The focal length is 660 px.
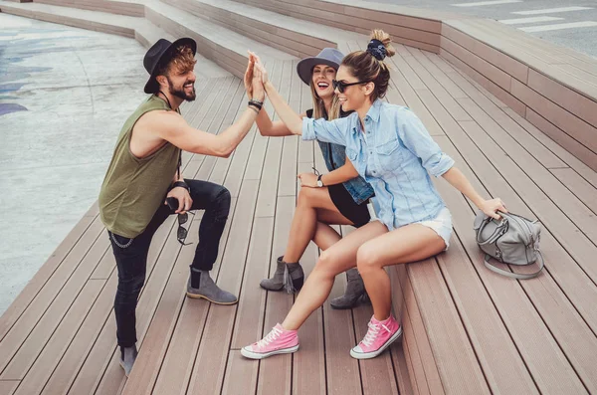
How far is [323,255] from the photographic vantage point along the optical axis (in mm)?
2271

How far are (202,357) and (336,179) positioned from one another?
804 millimetres

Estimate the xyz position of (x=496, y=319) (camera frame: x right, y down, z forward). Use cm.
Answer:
(57, 35, 191)

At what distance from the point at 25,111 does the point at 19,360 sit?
5703mm

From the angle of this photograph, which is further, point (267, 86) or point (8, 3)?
point (8, 3)

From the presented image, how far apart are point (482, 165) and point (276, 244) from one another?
1075 millimetres

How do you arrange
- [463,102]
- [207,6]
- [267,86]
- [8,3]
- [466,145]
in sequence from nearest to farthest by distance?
[267,86] < [466,145] < [463,102] < [207,6] < [8,3]

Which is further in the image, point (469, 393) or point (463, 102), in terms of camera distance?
point (463, 102)

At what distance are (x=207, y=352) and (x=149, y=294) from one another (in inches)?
26.7

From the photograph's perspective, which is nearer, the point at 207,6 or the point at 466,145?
the point at 466,145

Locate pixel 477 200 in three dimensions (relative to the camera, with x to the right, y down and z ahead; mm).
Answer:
(572, 10, 2129)

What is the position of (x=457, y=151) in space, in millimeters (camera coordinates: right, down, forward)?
(830, -240, 3479)

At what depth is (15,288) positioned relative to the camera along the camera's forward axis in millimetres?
3818

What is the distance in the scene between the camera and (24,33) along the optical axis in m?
13.3

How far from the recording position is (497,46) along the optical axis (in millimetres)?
4488

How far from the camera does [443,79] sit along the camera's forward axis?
5031 mm

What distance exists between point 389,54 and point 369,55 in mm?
177

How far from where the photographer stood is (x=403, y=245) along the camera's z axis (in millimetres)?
2146

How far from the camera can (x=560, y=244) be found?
2355mm

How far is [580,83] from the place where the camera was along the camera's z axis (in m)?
3.41

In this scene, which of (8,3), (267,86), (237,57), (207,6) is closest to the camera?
(267,86)

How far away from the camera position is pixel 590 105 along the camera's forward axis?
3154 millimetres

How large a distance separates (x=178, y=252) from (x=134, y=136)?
1146mm
